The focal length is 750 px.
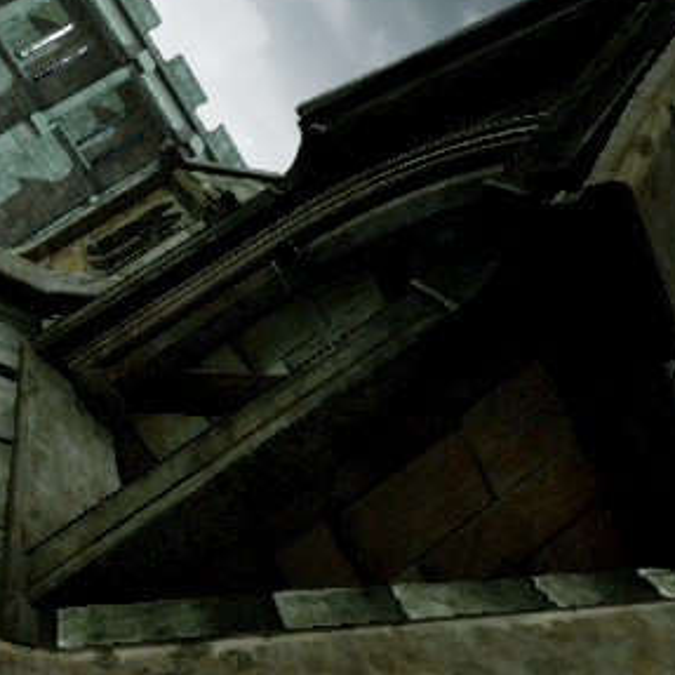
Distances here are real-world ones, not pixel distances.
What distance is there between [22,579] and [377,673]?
129 cm

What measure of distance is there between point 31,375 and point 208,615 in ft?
7.00

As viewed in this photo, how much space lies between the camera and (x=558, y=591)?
3.45 meters

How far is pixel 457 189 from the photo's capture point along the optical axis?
458 cm

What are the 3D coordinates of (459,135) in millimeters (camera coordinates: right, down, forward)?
(763, -1287, 4624)

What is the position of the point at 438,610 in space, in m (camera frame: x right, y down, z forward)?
(0.40, 1.08, 3.17)

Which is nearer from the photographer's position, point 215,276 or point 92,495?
point 92,495

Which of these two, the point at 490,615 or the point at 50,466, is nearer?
the point at 490,615

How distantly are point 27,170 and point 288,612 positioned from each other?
28.5 meters

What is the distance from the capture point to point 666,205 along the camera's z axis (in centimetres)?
270

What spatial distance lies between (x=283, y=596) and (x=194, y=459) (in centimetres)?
66

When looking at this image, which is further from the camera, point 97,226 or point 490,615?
point 97,226

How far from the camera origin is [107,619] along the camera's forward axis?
274 cm

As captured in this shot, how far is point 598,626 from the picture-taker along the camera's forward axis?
3.00 metres

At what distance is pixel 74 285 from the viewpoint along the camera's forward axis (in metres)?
5.64

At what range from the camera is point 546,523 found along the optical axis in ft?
11.6

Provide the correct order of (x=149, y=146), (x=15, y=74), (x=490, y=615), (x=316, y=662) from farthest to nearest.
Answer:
(x=149, y=146) → (x=15, y=74) → (x=490, y=615) → (x=316, y=662)

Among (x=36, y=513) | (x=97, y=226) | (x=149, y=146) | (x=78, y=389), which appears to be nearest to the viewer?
(x=36, y=513)

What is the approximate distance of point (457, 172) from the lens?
4.63 metres

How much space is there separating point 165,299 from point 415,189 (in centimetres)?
176

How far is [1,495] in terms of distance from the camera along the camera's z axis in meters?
3.25

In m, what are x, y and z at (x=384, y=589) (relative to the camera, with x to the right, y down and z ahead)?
(0.19, 1.02, 3.24)

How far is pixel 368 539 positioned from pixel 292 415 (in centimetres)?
73
